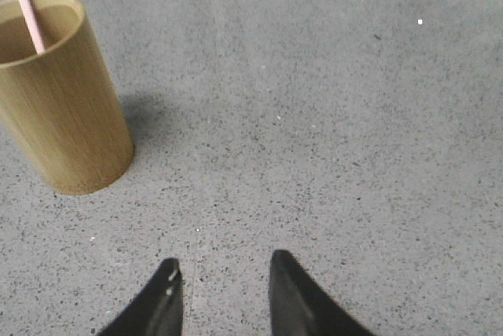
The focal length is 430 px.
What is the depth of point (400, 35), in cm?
44.0
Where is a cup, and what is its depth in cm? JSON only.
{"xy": [53, 97], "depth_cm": 26.4}
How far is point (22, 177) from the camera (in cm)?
35.9
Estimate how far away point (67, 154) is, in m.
0.302
